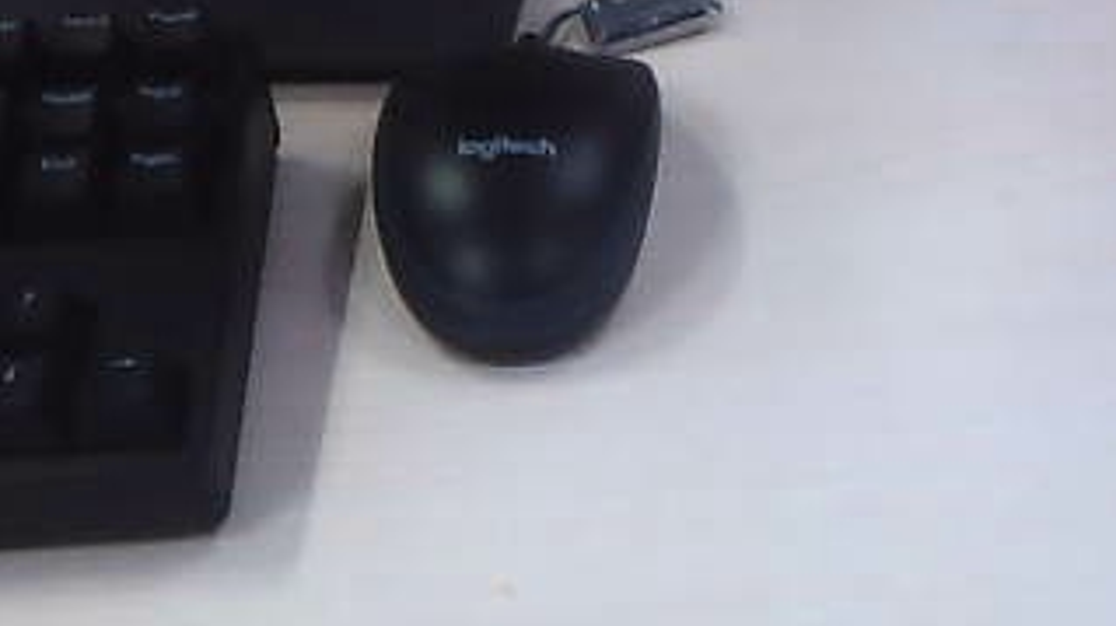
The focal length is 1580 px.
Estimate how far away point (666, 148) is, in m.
0.385
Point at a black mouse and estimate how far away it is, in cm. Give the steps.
Position in the image: (516, 155)
Endpoints: (376, 175), (644, 226)
Apparent size = √((644 - 376)² + (226 - 175)²) = 273 px
True size ≈ 5.7 cm
Distance = focal length × true size / apparent size = 1580 × 5.7 / 273 = 33.0 cm
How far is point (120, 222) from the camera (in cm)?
31.4
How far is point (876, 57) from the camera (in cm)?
41.2
